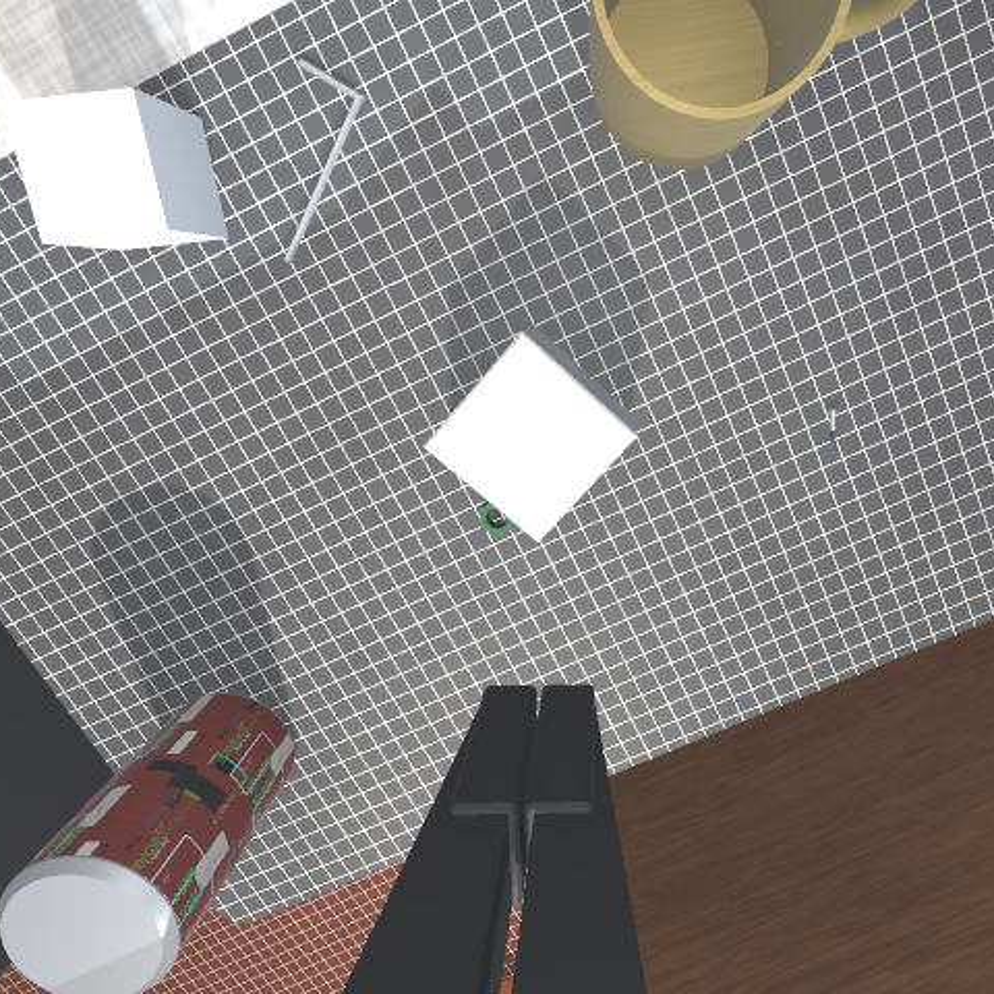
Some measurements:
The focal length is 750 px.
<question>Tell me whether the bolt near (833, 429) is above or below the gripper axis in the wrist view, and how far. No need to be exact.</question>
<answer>Approximately 6 millimeters up.</answer>
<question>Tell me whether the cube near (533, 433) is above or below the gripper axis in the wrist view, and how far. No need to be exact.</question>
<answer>Approximately 15 millimeters up.</answer>
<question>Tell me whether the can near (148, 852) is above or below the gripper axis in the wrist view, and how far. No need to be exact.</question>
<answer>Approximately 136 millimeters down.</answer>
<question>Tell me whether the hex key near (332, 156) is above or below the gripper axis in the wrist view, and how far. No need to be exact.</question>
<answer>Approximately 123 millimeters up.</answer>
